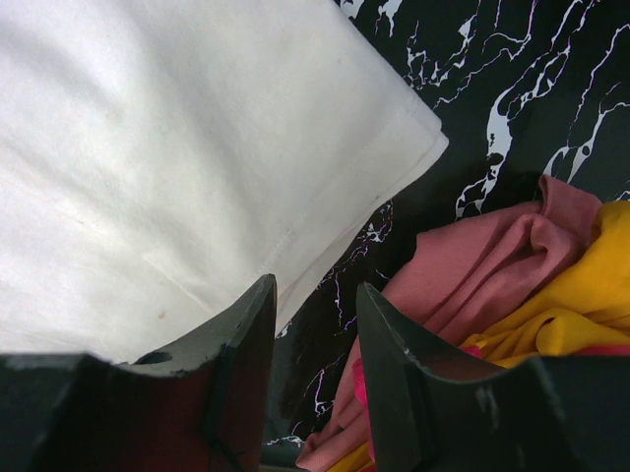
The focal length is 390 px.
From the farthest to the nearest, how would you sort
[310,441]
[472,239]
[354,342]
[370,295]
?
[310,441] → [354,342] → [472,239] → [370,295]

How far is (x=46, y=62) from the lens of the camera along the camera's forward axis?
4.92 inches

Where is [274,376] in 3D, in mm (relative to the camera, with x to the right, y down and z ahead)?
(-26, 80, 227)

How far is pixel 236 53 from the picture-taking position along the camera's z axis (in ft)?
0.474

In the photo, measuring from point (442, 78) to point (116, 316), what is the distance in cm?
18.4

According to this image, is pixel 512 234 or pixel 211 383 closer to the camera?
pixel 211 383

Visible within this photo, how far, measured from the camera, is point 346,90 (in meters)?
0.155

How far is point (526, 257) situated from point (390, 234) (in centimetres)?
6.8

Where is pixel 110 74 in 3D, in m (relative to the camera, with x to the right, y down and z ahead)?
(-0.072, -0.057, 0.131)

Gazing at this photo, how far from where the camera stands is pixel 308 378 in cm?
23.5

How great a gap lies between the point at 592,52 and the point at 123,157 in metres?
0.224

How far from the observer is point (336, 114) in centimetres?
15.9

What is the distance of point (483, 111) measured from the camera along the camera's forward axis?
0.617 ft

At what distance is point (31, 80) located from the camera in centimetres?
12.6

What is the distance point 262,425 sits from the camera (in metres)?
0.113

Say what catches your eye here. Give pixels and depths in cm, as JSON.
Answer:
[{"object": "cream hem", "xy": [392, 184], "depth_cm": 17.6}, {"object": "magenta-pink t-shirt", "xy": [472, 265], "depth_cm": 19.8}]

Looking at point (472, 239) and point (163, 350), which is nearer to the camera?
point (163, 350)

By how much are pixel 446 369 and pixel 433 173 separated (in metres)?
0.145
